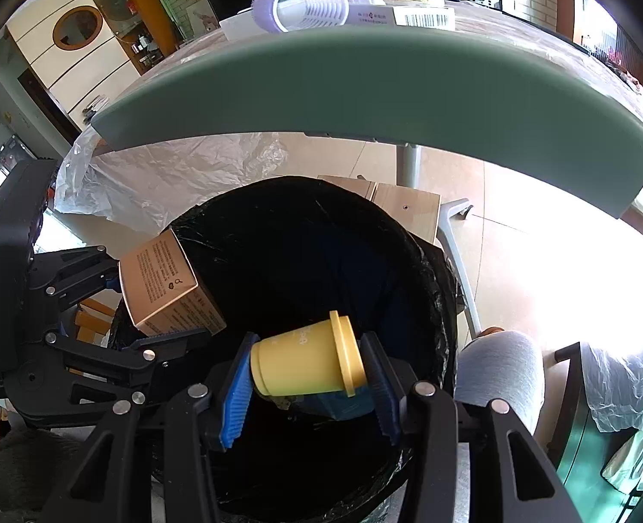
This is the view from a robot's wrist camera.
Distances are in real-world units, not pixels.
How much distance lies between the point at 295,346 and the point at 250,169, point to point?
21.4 inches
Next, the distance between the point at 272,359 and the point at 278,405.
8.6 inches
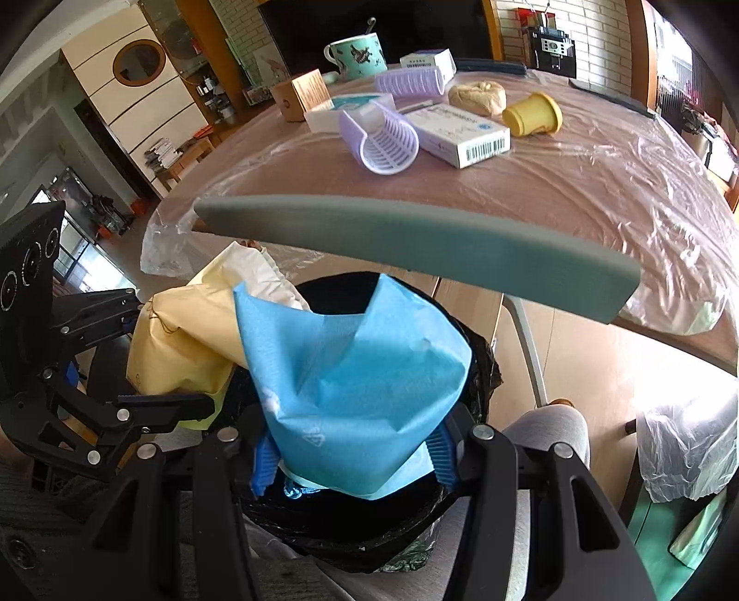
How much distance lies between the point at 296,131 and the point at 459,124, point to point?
7.8 inches
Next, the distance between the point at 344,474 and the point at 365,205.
4.4 inches
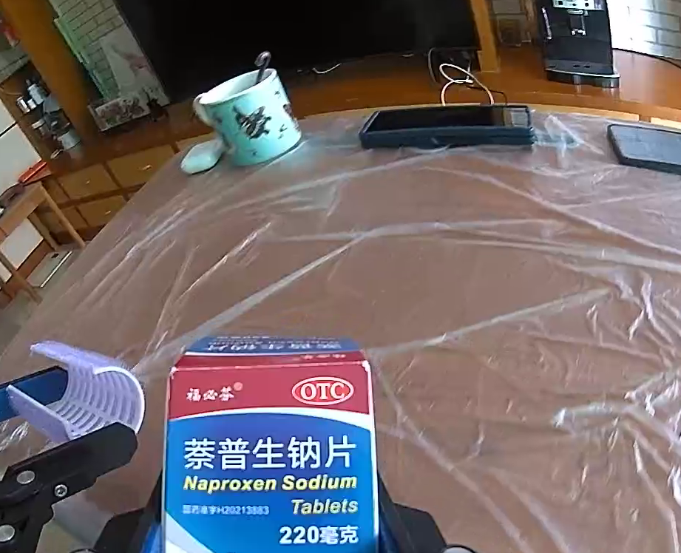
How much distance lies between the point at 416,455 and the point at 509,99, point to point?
47.2 inches
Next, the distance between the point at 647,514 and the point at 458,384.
4.4 inches
